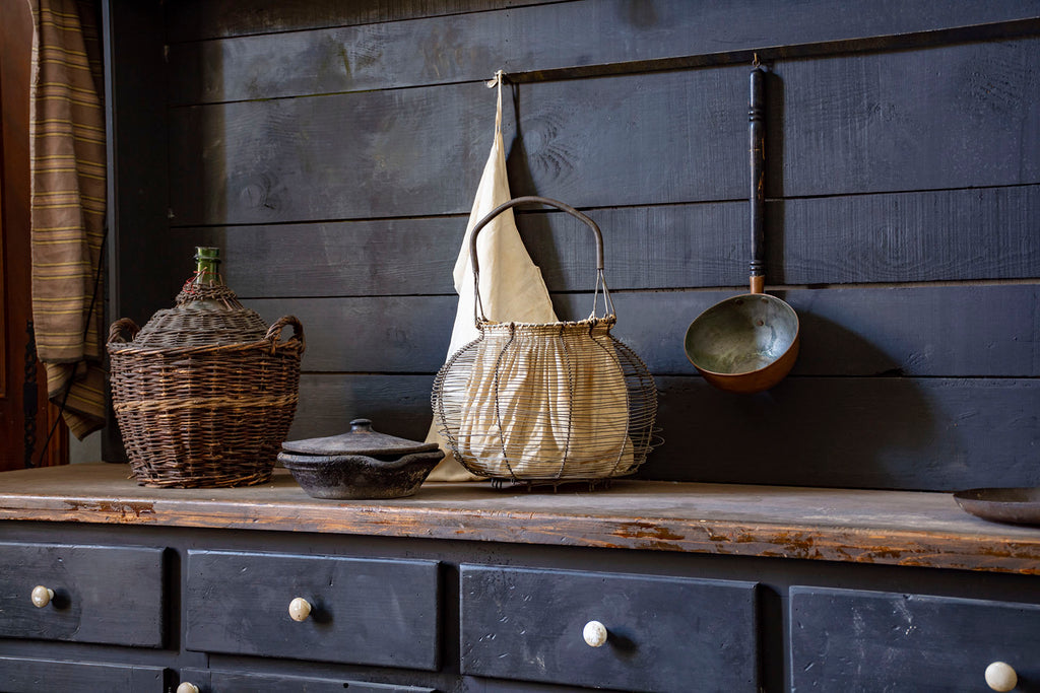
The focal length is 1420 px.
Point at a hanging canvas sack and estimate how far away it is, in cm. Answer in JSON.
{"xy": [499, 274], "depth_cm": 251.8}
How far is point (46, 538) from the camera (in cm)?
226.4
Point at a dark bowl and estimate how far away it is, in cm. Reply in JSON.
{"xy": [361, 475], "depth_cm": 217.5}
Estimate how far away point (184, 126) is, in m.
2.834
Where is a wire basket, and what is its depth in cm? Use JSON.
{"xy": [546, 392], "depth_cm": 226.4}
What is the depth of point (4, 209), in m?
2.802
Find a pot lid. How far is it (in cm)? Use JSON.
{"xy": [359, 443], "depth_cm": 221.9}
